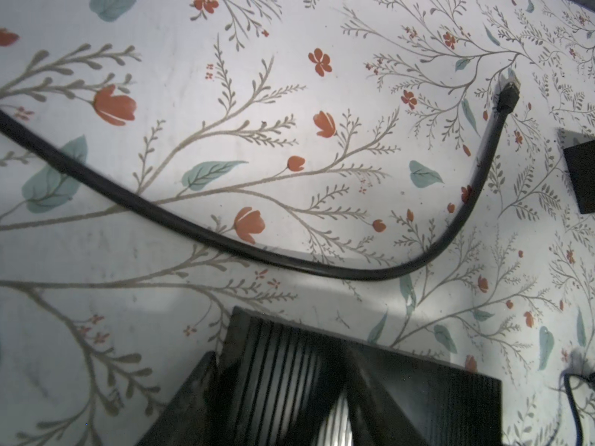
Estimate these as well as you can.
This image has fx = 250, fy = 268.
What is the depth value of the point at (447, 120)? 20.5 centimeters
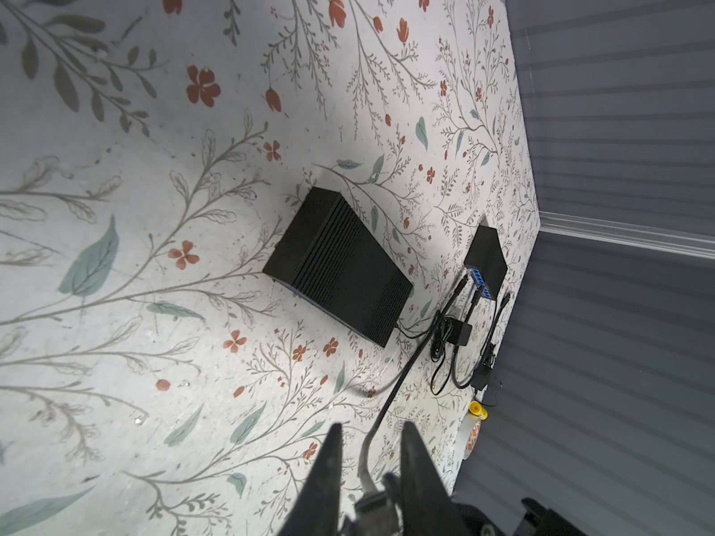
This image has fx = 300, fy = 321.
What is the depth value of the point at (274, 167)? 19.0 centimeters
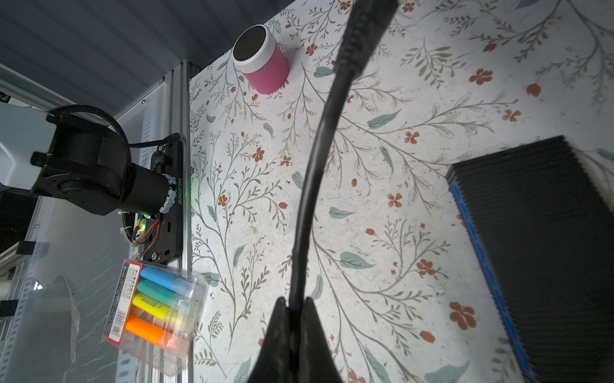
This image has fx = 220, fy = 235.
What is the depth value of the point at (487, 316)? 15.3 centimeters
